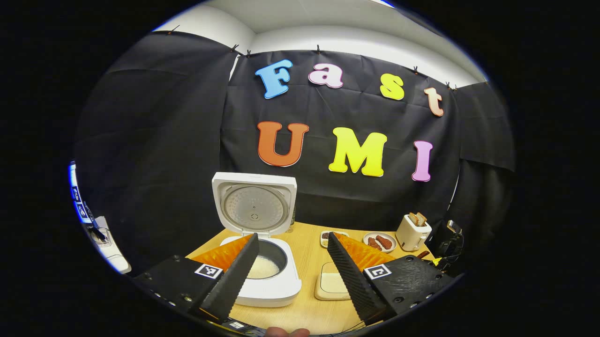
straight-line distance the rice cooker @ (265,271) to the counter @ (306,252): 21.3 centimetres
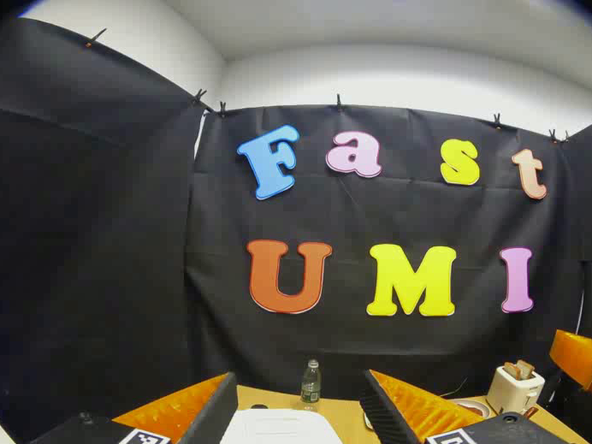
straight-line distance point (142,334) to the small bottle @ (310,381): 59.8 centimetres
